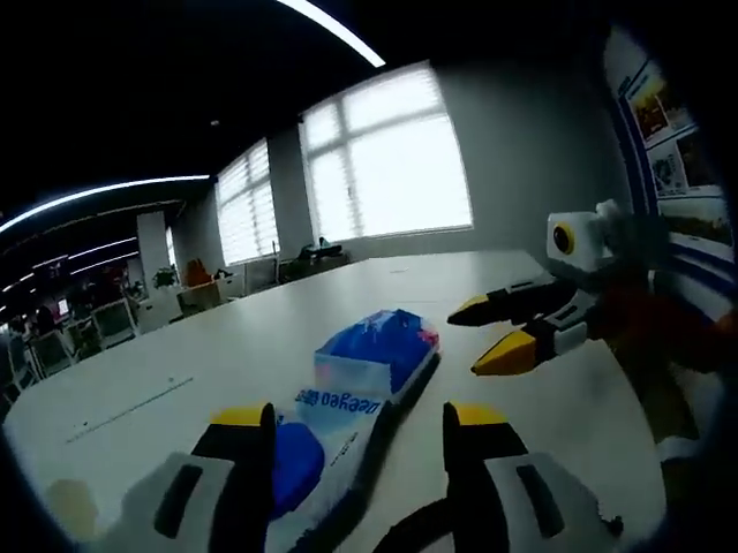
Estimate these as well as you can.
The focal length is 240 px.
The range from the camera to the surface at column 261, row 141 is 3.146 meters.
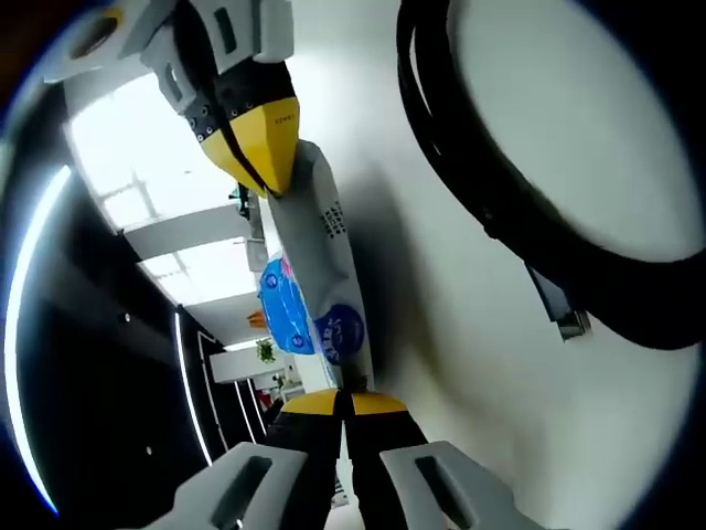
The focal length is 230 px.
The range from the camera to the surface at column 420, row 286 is 0.121 meters.
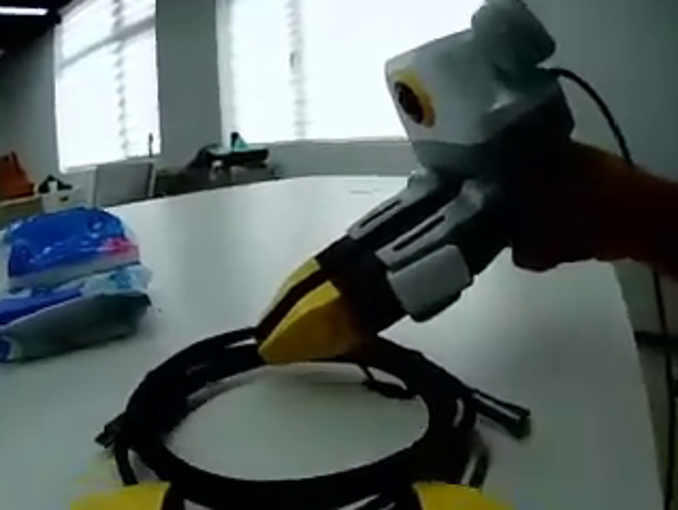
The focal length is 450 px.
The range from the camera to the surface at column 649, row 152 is 1.864 meters.
